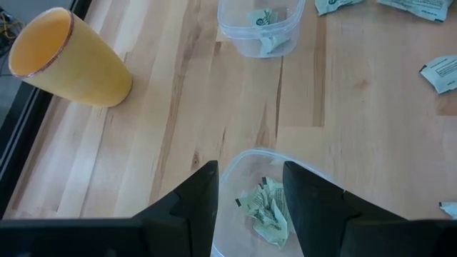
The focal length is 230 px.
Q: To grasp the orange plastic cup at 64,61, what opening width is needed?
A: 7.9 cm
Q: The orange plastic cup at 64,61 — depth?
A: 22.1 cm
